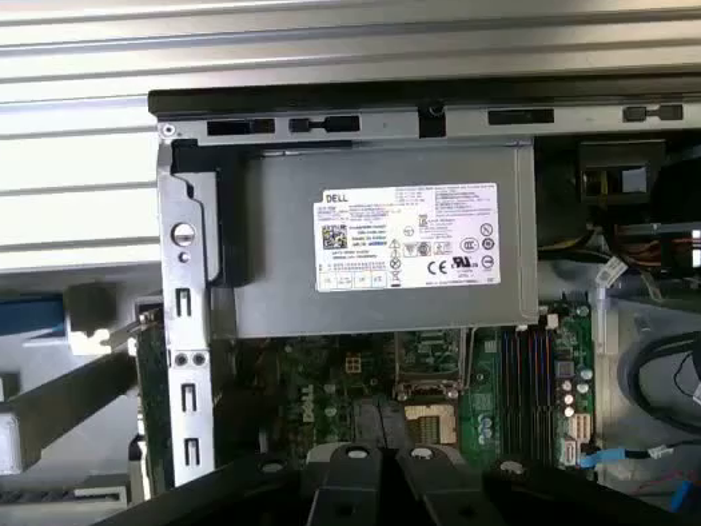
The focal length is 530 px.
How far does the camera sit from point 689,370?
15.25 inches

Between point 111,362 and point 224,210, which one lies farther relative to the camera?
point 111,362

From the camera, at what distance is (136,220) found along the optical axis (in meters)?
0.37

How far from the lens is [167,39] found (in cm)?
37.0

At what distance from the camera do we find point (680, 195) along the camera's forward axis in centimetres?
27.2

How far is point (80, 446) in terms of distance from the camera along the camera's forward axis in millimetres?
368

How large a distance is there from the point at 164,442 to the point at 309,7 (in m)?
0.30

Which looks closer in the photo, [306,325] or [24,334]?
[306,325]

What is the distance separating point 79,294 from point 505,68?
332 millimetres

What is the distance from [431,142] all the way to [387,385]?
201 millimetres

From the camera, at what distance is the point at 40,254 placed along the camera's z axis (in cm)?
37.2

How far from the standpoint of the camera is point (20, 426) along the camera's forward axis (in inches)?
9.26

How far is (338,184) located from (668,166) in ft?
0.60

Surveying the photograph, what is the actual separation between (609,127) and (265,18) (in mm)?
255

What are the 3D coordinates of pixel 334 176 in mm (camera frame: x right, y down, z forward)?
(-7, -36, 222)

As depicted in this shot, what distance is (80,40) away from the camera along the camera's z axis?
0.37 m

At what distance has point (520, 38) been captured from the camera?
375 millimetres

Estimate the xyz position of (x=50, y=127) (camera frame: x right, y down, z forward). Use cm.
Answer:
(-21.3, -9.6, 37.0)

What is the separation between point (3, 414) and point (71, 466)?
0.524 ft

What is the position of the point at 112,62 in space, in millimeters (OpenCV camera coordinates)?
(-168, -142, 369)
